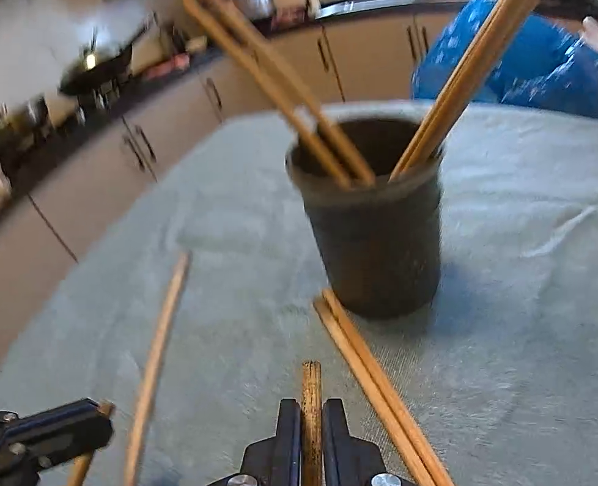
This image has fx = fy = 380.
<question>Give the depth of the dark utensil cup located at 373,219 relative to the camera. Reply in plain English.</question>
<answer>Approximately 170 mm.</answer>
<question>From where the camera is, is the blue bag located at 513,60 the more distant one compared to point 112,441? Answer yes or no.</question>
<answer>yes</answer>
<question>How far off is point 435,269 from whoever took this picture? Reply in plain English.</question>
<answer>I'd say 208 mm.</answer>
